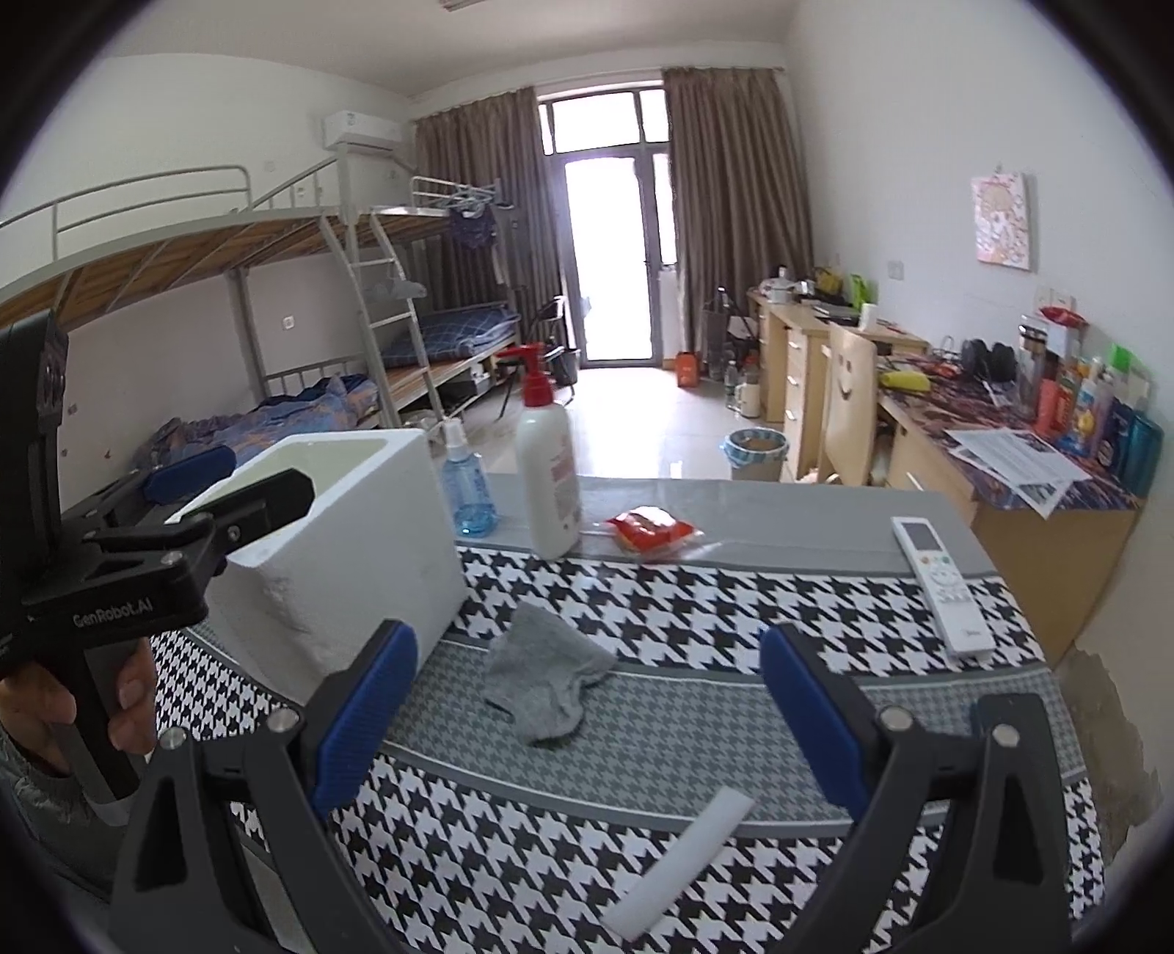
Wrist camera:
**Question:** If a cursor that belongs on the white remote located at (943, 584) sat on the red snack packet located at (650, 533) instead, which way would it be off, left or right?
**Answer:** Left

**Question:** Is the blue spray bottle located at (467, 489) the wrong answer to 'which is more to the right in this image, the blue spray bottle located at (467, 489) or the white foam strip located at (679, 856)?'
**Answer:** Yes

**Question:** Explaining to a person looking back at the camera: is the white remote located at (943, 584) on their left or right relative to the blue spray bottle located at (467, 489)?
**Answer:** Left

**Question:** With view-space z negative in front of the camera, would the white pump bottle located at (547, 478) or the white foam strip located at (679, 856) have a z of greater magnitude? Answer the white foam strip located at (679, 856) or the white pump bottle located at (547, 478).
**Answer:** The white pump bottle

**Question:** If the image is revealed gradually from the bottom up, which of the white foam strip located at (679, 856) or the white pump bottle located at (547, 478) appears first?
**Answer:** The white foam strip

